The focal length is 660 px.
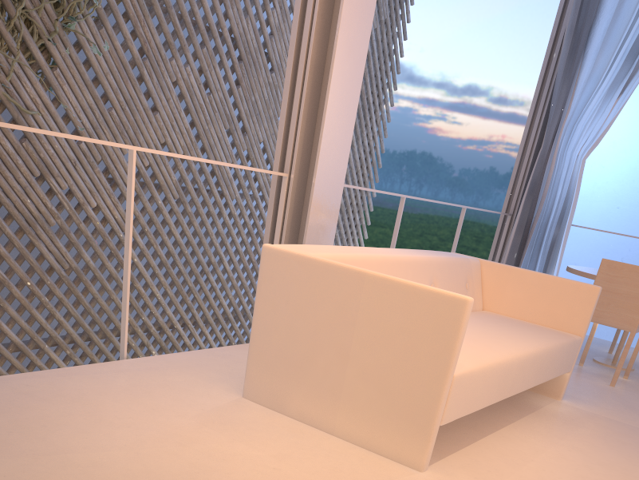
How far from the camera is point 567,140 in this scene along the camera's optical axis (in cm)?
354

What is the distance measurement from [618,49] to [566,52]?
270 millimetres

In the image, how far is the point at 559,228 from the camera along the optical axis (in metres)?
3.50

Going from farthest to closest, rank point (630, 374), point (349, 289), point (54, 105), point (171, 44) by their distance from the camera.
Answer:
point (171, 44), point (54, 105), point (630, 374), point (349, 289)

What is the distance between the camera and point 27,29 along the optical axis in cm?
308

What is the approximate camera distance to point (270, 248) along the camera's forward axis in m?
1.51

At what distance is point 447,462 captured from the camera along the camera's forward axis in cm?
135

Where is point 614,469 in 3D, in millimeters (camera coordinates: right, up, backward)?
(705, -511, -1495)

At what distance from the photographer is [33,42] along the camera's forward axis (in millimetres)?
3084

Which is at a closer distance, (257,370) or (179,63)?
(257,370)

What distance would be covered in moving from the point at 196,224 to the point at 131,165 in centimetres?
249

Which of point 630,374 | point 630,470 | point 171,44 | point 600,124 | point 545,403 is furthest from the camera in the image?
point 171,44

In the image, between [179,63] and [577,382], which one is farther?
[179,63]

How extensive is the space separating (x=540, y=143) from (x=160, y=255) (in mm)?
2040

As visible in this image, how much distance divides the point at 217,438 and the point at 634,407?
1.52m

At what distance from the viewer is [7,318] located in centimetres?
458

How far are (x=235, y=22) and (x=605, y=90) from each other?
6.39ft

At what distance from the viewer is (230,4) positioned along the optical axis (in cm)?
415

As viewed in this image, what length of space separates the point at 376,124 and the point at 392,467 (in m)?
5.00

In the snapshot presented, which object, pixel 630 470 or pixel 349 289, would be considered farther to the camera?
pixel 630 470

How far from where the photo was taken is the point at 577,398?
2127 mm

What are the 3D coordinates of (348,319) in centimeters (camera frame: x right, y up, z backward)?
(6, -15, -139)

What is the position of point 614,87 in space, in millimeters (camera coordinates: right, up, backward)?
(1313, 619, -3435)
